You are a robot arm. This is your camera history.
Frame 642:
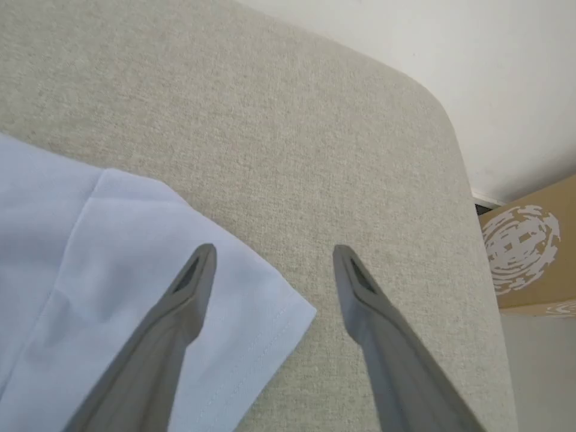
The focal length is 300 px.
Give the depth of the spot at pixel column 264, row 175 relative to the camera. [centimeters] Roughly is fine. 20 centimeters
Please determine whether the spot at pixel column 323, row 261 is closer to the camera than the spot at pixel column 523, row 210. yes
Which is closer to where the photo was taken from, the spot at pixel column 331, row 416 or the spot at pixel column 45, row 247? the spot at pixel column 45, row 247
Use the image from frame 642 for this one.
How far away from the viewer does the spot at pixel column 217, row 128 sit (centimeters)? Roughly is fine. 20 centimeters
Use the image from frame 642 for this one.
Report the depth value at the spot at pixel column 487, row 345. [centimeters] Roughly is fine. 23 centimeters
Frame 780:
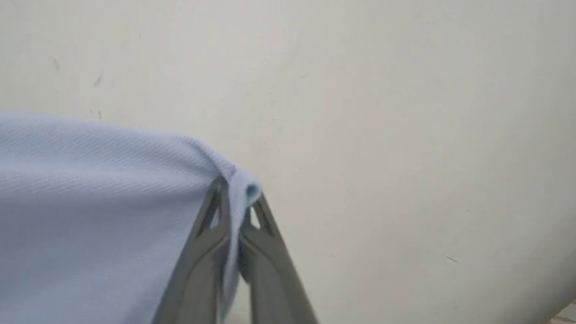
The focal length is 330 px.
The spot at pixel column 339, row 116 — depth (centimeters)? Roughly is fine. 51 centimeters
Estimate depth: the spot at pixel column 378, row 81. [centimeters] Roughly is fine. 49 centimeters
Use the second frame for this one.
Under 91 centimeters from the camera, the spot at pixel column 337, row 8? yes
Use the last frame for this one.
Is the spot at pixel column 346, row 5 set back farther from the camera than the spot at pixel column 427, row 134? no
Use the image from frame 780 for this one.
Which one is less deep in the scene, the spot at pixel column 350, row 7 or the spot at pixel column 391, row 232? the spot at pixel column 350, row 7
